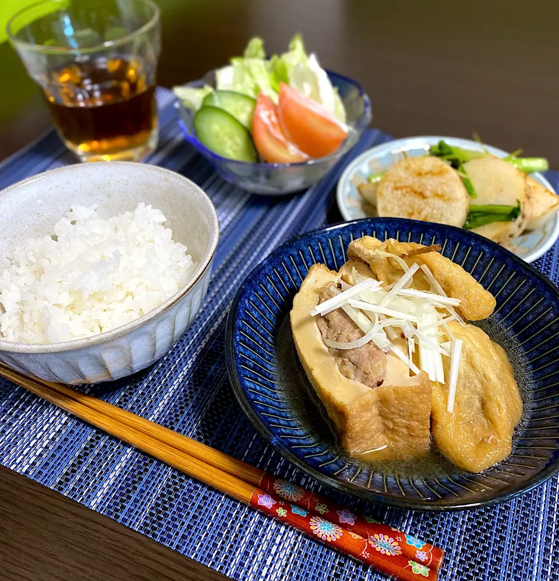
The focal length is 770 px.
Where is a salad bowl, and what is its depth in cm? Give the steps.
Location: (283, 172)
Edges: (209, 162), (367, 127)
Apparent span = sqrt((367 - 209)^2 + (162 - 127)^2) = 162 px
True span ≈ 10.1 cm
Distance from the camera = focal length * true span / apparent span = 770 * 10.1 / 162 = 48.0 cm
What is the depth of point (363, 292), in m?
0.374
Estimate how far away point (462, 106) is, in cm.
62.1
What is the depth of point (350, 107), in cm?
53.8
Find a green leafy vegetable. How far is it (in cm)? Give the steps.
Location: (278, 72)
Edges: (218, 70), (335, 88)
Apparent span = sqrt((335 - 218)^2 + (88 - 70)^2) = 118 px
True span ≈ 8.3 cm
Distance from the camera = focal length * true span / apparent span = 770 * 8.3 / 118 = 54.2 cm
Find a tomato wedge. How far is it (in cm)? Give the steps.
Location: (309, 123)
Edges: (279, 83), (335, 150)
Apparent span = sqrt((335 - 279)^2 + (150 - 83)^2) = 87 px
True span ≈ 5.5 cm
Distance from the camera = focal length * true span / apparent span = 770 * 5.5 / 87 = 48.7 cm
